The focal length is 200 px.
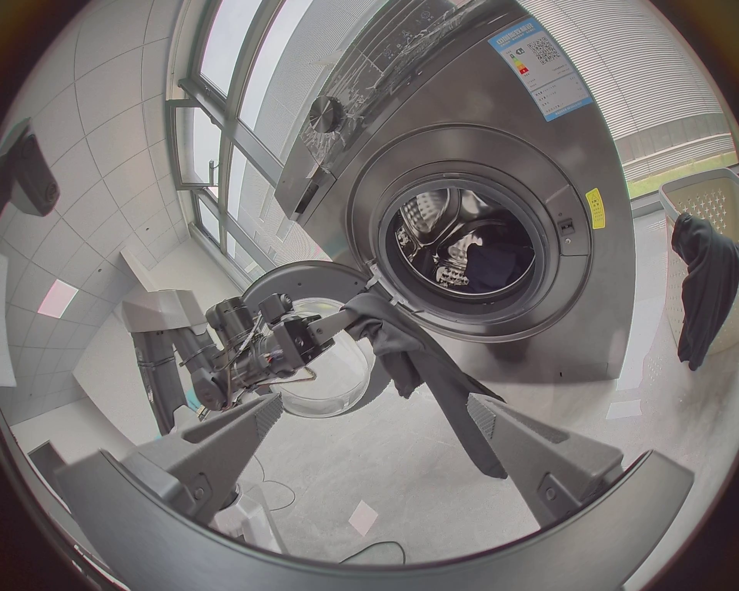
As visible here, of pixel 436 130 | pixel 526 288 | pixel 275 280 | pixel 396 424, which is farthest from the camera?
pixel 396 424

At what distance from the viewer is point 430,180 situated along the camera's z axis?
0.259 m

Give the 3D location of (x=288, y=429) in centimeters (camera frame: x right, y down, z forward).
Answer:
(-52.6, 87.5, 109.1)

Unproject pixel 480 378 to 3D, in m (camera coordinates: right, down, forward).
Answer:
(0.341, 0.256, 0.539)

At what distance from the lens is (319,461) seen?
0.741 m

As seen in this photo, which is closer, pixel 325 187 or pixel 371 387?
pixel 325 187

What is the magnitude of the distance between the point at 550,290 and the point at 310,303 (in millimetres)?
478

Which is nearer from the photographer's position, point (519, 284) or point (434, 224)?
point (519, 284)

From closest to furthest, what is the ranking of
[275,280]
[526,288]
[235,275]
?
[526,288], [275,280], [235,275]

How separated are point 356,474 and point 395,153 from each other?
0.941 metres

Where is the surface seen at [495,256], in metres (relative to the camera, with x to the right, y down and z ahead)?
(0.307, -0.094, 0.437)

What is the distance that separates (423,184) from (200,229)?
482.3 cm

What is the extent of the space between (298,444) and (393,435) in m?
0.653

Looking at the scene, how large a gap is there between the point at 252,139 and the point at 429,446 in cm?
213.5

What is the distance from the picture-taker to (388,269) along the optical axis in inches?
17.56

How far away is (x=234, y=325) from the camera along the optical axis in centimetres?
24.0

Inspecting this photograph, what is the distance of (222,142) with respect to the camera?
130.4cm

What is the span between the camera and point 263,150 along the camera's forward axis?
1.234m

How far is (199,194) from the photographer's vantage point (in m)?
2.127

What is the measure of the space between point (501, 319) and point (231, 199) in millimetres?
2899

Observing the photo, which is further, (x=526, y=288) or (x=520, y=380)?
(x=520, y=380)

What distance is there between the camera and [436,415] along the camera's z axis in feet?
1.882

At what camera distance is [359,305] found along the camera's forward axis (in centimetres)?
22.2
